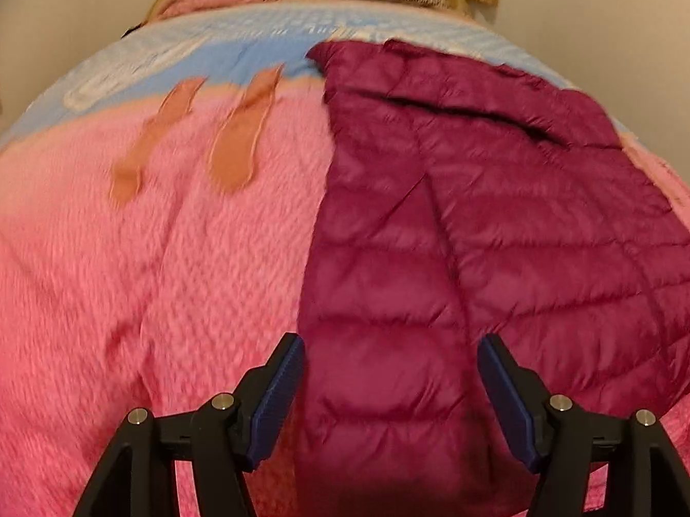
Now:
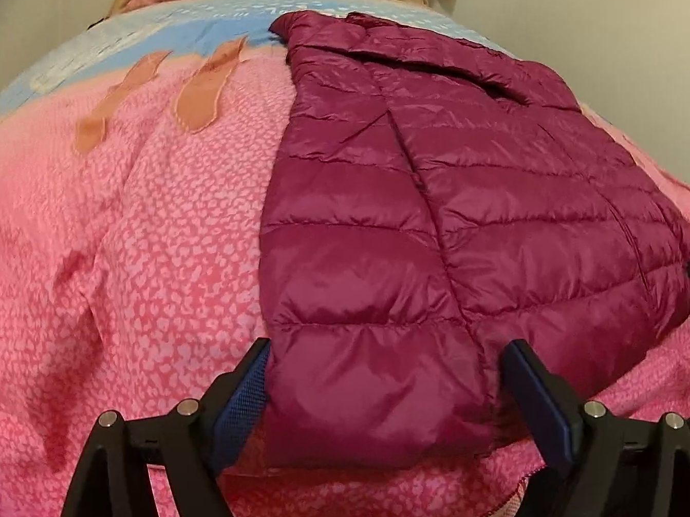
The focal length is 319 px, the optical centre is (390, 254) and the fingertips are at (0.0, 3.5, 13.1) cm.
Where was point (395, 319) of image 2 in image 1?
[418, 416]
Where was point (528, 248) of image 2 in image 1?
[551, 341]
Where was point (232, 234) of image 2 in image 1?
[271, 320]
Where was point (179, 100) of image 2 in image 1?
[214, 150]
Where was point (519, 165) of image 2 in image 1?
[553, 240]
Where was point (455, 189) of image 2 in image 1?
[488, 277]
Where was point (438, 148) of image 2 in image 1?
[474, 224]
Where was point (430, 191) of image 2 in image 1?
[463, 280]
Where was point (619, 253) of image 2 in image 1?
[642, 332]
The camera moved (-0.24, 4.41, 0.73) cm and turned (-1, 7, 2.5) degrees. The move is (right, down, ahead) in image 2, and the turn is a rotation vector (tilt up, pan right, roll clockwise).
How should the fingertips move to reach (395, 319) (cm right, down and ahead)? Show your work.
Match in image 1: (418, 416)
Lens distortion: too large to triangulate
Depth by eye ≈ 12.1 cm
Right of the camera = (x − centre x) × depth / focal length = (395 − 390) × 12.1 / 319 = 0.2 cm
Down from the camera = (y − centre y) × depth / focal length = (319 − 254) × 12.1 / 319 = 2.5 cm
From the fingertips = (right, down, depth) − fingertips = (0.2, 2.5, 12.1) − (0.0, 3.5, 13.1) = (0.2, -1.0, -1.0) cm
Is that point where the fingertips would close? maybe
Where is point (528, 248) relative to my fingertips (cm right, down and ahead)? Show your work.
Match in image 1: (551, 341)
Lens distortion: too large to triangulate
Depth by eye ≈ 15.5 cm
Right of the camera ≈ 7.2 cm
Down from the camera ≈ -0.3 cm
From the fingertips = (right, down, depth) − fingertips = (7.2, -0.3, 15.5) − (0.0, 3.5, 13.1) = (7.2, -3.8, 2.4) cm
Is that point where the fingertips would close? no
